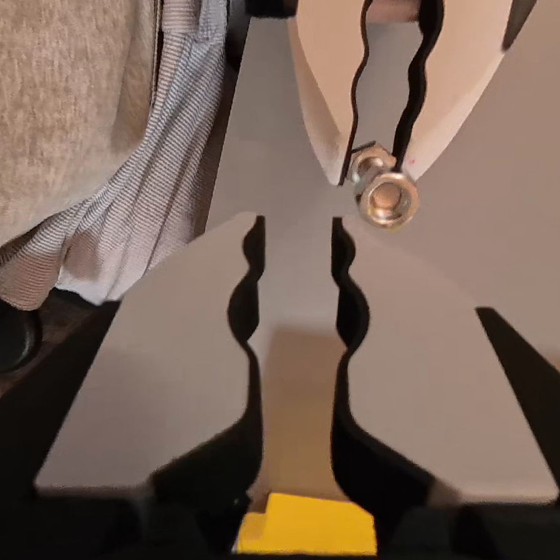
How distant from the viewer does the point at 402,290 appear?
0.100 meters

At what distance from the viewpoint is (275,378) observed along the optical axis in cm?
37.2

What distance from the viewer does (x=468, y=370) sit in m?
0.082

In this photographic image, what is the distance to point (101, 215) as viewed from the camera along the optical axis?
0.405 metres

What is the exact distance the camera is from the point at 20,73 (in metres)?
0.234

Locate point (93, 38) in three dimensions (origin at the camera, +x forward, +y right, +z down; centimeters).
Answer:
(24.9, -9.3, -12.2)

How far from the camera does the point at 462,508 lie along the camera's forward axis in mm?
65

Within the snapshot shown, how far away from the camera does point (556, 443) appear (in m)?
0.071

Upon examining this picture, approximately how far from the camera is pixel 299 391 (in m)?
0.375

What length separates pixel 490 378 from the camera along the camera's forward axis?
0.265 ft

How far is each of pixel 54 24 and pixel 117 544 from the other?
9.93 inches

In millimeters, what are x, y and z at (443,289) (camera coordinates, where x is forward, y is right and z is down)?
(100, 33, 2)

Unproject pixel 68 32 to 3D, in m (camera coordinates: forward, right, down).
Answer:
(0.244, -0.103, -0.122)
